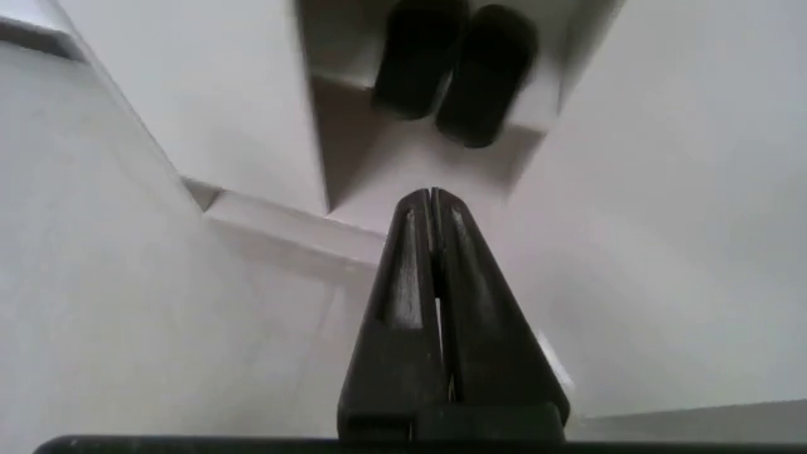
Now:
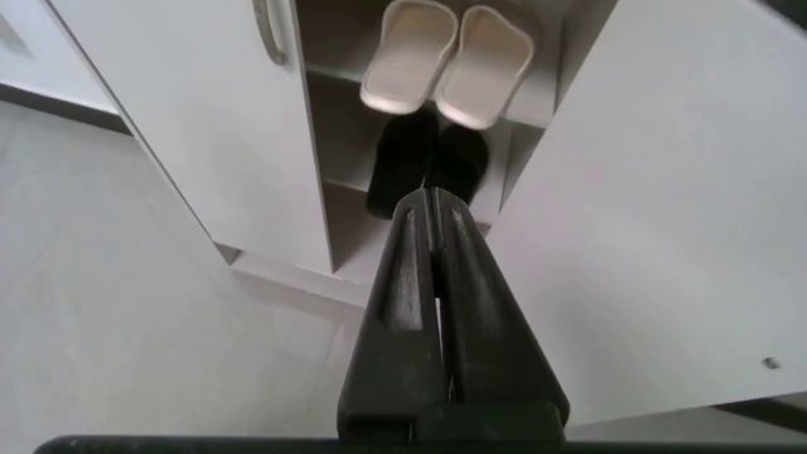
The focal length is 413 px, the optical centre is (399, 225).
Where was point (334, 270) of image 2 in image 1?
[330, 210]
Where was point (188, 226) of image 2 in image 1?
[160, 171]
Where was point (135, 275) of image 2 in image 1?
[94, 225]
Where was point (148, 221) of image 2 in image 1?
[113, 166]
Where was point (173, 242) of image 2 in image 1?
[141, 189]
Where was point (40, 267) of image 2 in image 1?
out of view
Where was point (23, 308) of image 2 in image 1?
out of view
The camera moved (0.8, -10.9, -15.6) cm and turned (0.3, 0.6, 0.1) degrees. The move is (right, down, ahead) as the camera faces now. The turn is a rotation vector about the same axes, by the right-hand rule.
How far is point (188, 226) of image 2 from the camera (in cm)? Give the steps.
Match in image 1: (160, 171)
Lens distortion: small
Without the rotation = (160, 171) rotated by (-0.3, -0.6, -0.1) degrees = (154, 173)
Parallax in y = 173 - 226 = -53 px
Pixels from centre = 173 - 225 = -52 px
Depth = (focal length * move down - pixels from centre * move ahead) / parallax = (413 * (-10.9) - (-52) * (-15.6)) / (-53) = (-4501.7 - 811.2) / (-53) = -5312.9 / (-53) = 100.2 cm
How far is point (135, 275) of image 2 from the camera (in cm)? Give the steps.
Match in image 1: (94, 225)
Lens distortion: small
Without the rotation = (94, 225) rotated by (-0.3, -0.6, -0.1) degrees = (87, 228)
Parallax in x = 87 - 135 = -48 px
Pixels from centre = 87 - 399 = -312 px
Depth = (focal length * move right - pixels from centre * move ahead) / parallax = (413 * 0.8 - (-312) * (-15.6)) / (-48) = (330.4 - 4867.2) / (-48) = -4536.8 / (-48) = 94.5 cm
